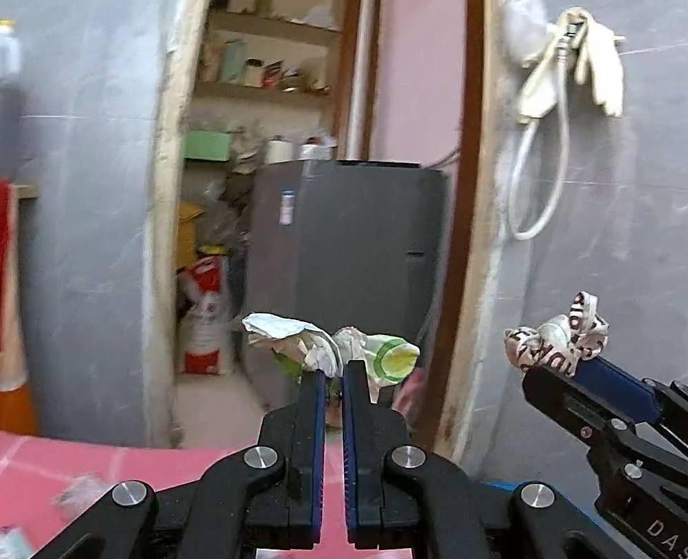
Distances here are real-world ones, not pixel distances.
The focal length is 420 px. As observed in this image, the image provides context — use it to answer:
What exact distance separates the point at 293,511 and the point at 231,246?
1667 mm

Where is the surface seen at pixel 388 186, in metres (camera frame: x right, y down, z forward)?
(0.130, -0.270, 1.202)

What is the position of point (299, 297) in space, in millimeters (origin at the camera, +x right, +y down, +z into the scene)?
(-120, 48, 1145)

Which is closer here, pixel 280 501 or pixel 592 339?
pixel 280 501

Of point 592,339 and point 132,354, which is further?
point 132,354

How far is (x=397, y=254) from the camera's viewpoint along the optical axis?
1.258 meters

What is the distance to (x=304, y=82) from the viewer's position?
1.906 m

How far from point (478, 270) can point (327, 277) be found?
16.72 inches

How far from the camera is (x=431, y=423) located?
1063mm

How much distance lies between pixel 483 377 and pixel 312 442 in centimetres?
98.6

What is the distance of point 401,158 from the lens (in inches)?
63.24

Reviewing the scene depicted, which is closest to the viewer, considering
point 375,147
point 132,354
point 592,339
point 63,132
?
point 592,339

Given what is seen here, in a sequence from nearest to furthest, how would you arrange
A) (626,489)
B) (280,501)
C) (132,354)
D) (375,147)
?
(280,501) < (626,489) < (132,354) < (375,147)

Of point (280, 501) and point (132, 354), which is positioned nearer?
point (280, 501)

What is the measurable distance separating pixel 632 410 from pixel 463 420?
921 mm

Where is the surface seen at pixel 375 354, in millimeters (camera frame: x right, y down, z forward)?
(11, 24, 136)

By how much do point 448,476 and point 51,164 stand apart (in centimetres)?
71.7

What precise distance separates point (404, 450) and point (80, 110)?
71.0 centimetres

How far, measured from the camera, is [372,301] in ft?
4.101

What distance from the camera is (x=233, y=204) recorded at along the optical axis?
1588mm

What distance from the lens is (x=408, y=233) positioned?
1261 millimetres

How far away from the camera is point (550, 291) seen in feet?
2.918

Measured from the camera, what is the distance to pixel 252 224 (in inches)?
58.16
